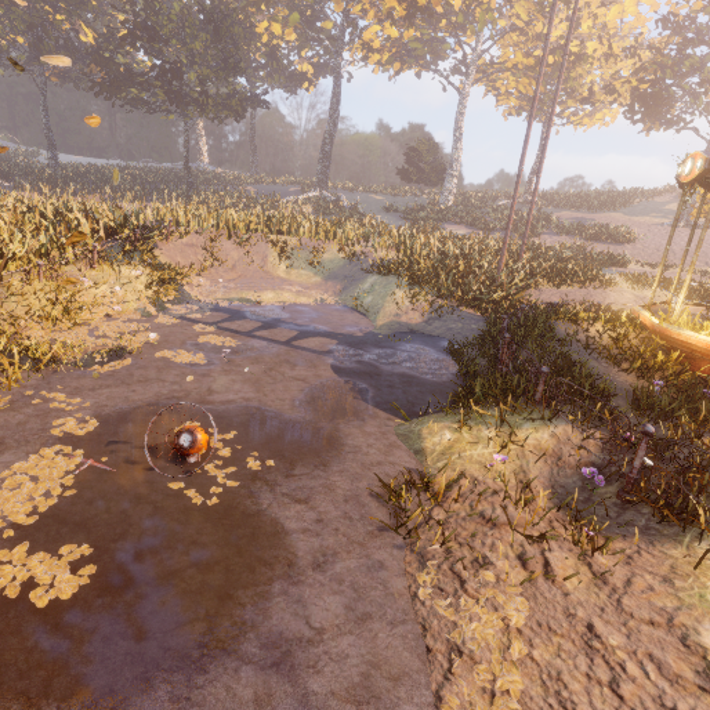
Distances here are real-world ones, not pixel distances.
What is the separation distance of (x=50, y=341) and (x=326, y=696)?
9012mm

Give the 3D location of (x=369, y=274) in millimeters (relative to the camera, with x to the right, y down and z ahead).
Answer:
(549, -3306, 17778)

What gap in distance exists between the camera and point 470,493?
588cm

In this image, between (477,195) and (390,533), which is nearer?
(390,533)

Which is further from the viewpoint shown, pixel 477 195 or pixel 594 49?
pixel 477 195

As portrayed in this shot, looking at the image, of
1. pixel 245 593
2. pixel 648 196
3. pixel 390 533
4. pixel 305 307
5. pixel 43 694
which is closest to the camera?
pixel 43 694

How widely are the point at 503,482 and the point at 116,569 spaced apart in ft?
15.4

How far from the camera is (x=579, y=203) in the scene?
45.1m

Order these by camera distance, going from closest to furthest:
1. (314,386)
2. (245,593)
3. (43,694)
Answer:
(43,694) < (245,593) < (314,386)

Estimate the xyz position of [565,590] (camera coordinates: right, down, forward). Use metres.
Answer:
(2.15, 2.40, 4.76)

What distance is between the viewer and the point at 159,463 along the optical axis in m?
6.19

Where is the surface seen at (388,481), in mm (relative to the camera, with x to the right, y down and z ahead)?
(471, 1804, 6496)

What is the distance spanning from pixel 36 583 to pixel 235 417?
3.75 meters

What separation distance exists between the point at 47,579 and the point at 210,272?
14811 millimetres

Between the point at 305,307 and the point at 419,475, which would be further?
the point at 305,307

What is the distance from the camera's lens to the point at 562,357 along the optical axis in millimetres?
10207

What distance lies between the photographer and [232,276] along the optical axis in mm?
18143

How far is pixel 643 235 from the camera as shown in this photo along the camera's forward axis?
3172 centimetres

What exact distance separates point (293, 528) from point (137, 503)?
1945 mm

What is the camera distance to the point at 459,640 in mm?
4203

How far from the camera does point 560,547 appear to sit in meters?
5.28

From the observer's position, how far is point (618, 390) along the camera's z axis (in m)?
8.93

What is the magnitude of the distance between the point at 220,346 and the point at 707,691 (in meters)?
9.90
